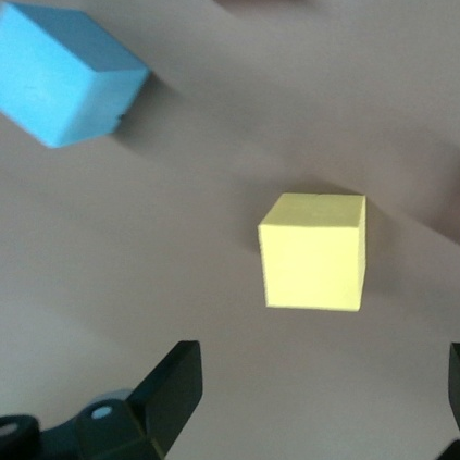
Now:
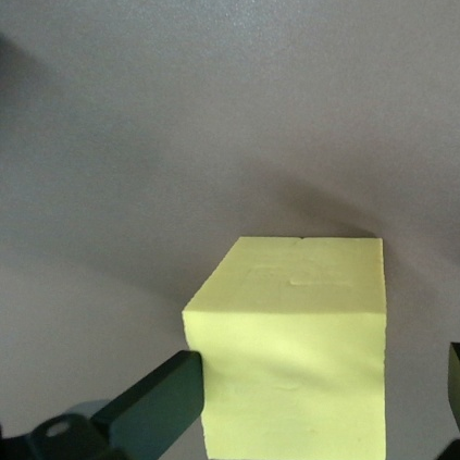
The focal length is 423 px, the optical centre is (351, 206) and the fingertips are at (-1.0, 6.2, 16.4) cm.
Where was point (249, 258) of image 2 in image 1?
[290, 203]
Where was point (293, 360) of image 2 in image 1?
[309, 254]
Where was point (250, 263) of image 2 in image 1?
[291, 206]
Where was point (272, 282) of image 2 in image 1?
[303, 214]
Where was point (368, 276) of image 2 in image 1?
[353, 212]
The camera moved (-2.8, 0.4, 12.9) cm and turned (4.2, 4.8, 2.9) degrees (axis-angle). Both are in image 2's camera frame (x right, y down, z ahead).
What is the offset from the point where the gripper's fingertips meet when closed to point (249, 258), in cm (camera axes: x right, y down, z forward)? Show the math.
Match in image 1: (290, 203)
Lens distortion: small, but there's too little parallax to triangulate reliably
Depth ≈ 16.4 cm
Right of the camera = (x − centre x) × depth / focal length = (249 − 351) × 16.4 / 423 = -4.0 cm
Down from the camera = (y − centre y) × depth / focal length = (258 − 206) × 16.4 / 423 = 2.0 cm
From the fingertips = (right, down, depth) − fingertips = (-4.0, 2.0, 16.4) − (-1.0, 6.2, 16.4) = (-3.0, -4.2, 0.0) cm
Is that point where the fingertips would close? no
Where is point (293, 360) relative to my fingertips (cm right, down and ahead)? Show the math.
Match in image 1: (309, 254)
Lens distortion: small
With the camera's turn undone = (309, 254) rotated by (-4.2, -4.8, -2.9) degrees = (275, 290)
Parallax in y = 290 − 360 = -70 px
Pixels from centre = 290 − 206 = 84 px
Depth = (focal length × move down − pixels from centre × move ahead) / parallax = (423 × 0.4 − 84 × 12.9) / (-70) = (169.2 − 1083.6) / (-70) = -914.4 / (-70) = 13.1 cm
Right of the camera = (x − centre x) × depth / focal length = (293 − 351) × 13.1 / 423 = -1.8 cm
Down from the camera = (y − centre y) × depth / focal length = (360 − 206) × 13.1 / 423 = 4.8 cm
From the fingertips = (right, down, depth) − fingertips = (-1.8, 4.8, 13.1) − (-1.0, 6.2, 16.4) = (-0.8, -1.4, -3.3) cm
Is that point where the fingertips would close? maybe
